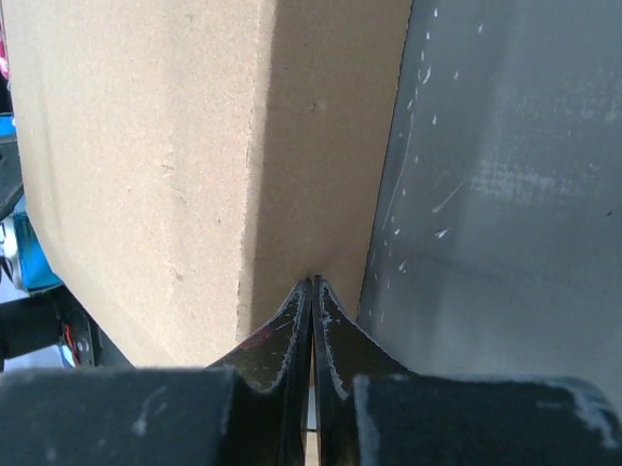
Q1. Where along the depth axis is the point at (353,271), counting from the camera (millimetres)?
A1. 171 millimetres

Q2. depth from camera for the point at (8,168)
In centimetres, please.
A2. 31.7 centimetres

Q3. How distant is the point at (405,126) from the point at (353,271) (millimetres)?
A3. 60 millimetres

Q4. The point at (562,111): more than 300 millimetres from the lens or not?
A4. Nope

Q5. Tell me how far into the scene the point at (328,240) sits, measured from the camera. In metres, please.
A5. 0.150 metres

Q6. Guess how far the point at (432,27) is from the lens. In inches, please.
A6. 5.5 inches

